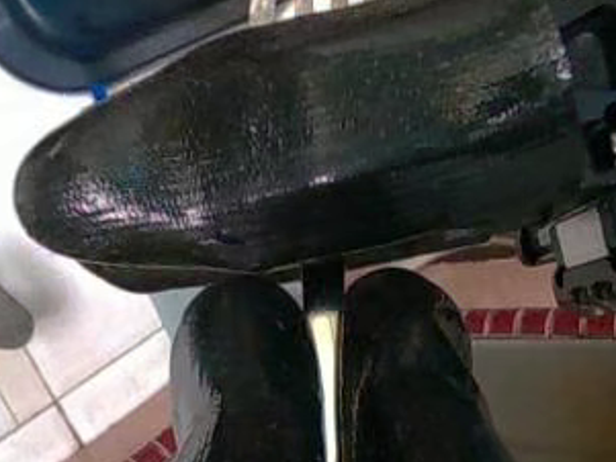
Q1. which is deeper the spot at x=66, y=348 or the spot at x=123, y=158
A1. the spot at x=66, y=348

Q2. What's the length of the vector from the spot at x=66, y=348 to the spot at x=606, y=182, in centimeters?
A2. 49.2 centimetres

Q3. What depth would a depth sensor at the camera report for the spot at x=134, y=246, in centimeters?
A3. 9.8 centimetres

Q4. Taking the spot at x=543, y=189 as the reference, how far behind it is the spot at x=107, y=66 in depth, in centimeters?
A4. 45.8 centimetres

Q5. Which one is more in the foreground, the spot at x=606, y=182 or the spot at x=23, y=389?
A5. the spot at x=606, y=182

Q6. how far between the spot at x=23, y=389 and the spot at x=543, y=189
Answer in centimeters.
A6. 48.4 centimetres

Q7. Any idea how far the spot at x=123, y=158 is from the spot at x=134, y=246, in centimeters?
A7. 1.0 centimetres

